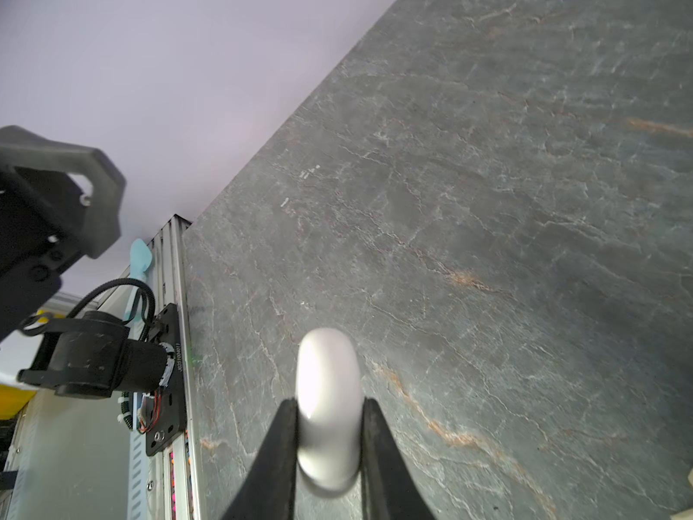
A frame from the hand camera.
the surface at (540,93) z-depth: 28.6 centimeters
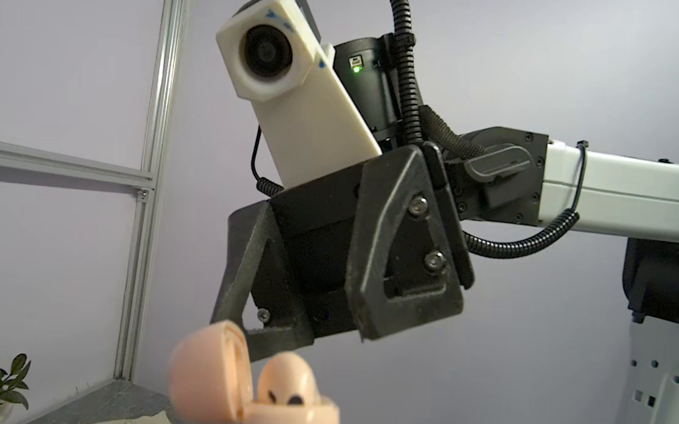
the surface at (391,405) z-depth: 74.7 centimeters
